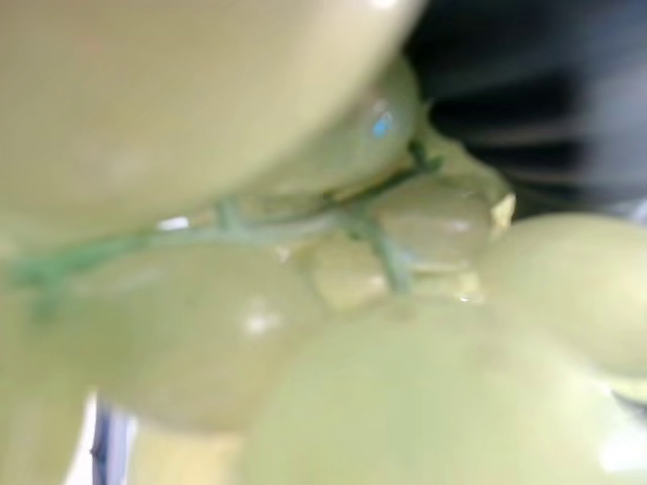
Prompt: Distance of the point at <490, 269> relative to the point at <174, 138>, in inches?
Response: About 3.3 in.

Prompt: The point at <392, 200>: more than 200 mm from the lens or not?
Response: no

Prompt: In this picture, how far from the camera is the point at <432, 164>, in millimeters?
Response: The point at <432, 164> sits about 82 mm away.

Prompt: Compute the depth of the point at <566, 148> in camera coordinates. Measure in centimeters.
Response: About 6.4 cm from the camera.

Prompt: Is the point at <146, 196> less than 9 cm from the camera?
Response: yes

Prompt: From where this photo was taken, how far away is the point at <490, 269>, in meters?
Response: Roughly 0.088 m.

